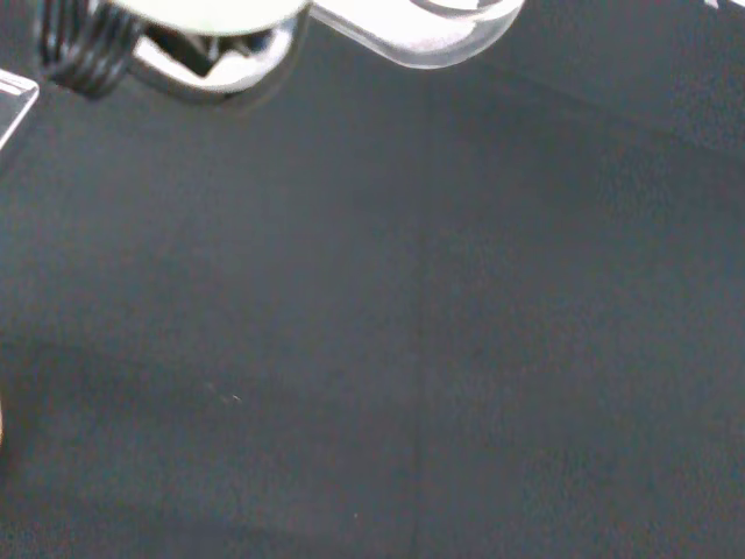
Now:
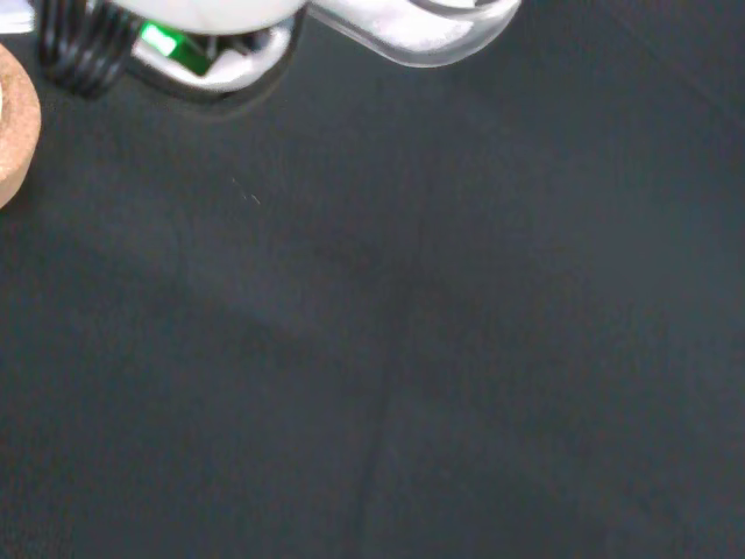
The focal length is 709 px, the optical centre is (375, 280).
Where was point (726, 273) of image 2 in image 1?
out of view
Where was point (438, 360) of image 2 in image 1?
[463, 520]
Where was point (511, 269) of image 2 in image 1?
[528, 395]
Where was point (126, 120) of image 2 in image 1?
[96, 358]
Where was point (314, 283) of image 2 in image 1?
[311, 471]
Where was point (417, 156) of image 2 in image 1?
[402, 305]
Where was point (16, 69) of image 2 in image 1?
out of view
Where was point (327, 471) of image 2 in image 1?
out of view
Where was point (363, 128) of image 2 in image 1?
[340, 293]
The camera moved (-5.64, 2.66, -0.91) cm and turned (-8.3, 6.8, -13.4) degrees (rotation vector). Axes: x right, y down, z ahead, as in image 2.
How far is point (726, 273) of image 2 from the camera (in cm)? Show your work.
Same point in image 1: out of view, so can't triangulate
Depth by eye ≈ 59.0 cm
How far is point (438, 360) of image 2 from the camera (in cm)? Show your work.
Same point in image 1: (463, 520)
Lens distortion: small
Without the rotation = (463, 520) rotated by (8.3, -6.8, 13.4) degrees = (333, 414)
Shift in x = 333 - 438 = -105 px
Pixels from centre = 333 - 375 = -42 px
Depth = (focal length × move right - pixels from centre × move ahead) / shift = (709 × (-5.64) - (-42) × (-0.91)) / (-105) = (-3998.76 - 38.22) / (-105) = -4036.98 / (-105) = 38.4 cm
